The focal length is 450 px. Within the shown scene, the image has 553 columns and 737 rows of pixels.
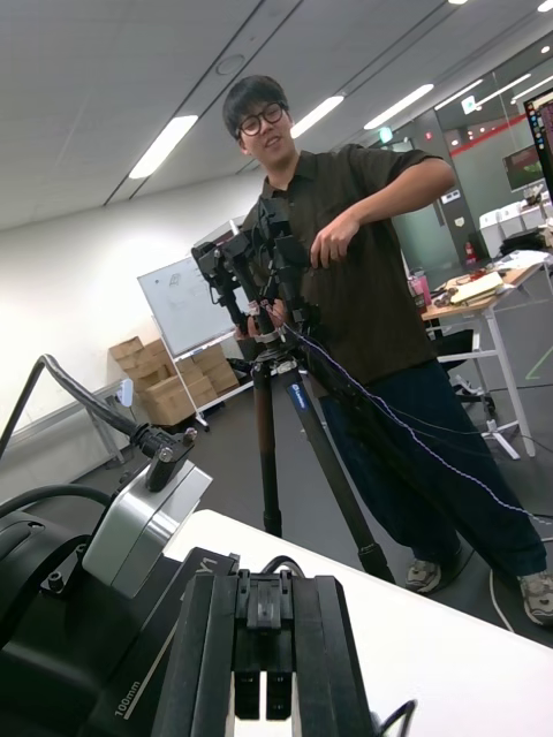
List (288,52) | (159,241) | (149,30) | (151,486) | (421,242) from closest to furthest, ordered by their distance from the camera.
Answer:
1. (151,486)
2. (149,30)
3. (288,52)
4. (159,241)
5. (421,242)

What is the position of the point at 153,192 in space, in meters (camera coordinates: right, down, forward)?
(-1.306, -1.989, 5.063)

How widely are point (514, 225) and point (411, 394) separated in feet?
16.02

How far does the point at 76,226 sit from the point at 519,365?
4191 millimetres

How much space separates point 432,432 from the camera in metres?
1.30

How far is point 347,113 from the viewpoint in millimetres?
5137

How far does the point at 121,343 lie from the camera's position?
4.59 m

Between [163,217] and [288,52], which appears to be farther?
[163,217]

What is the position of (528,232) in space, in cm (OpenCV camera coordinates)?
(291.5, -155.9, 507.0)

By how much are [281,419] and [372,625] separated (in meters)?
3.33

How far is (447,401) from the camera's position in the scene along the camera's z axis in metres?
1.32

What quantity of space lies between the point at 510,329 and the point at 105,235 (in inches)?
156.24

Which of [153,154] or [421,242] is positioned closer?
[153,154]

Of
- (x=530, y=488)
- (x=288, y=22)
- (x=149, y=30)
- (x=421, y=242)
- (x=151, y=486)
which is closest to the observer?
(x=151, y=486)

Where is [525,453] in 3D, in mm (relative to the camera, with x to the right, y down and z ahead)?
(1159, 378, 2037)

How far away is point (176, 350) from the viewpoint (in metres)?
4.30

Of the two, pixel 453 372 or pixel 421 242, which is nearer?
pixel 453 372

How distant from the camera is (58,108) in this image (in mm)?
3001

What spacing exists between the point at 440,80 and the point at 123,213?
401.0cm

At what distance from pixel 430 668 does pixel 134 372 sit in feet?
14.59

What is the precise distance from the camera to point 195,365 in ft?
15.51

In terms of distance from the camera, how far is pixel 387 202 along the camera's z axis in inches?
41.19

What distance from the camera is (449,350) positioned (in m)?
2.37
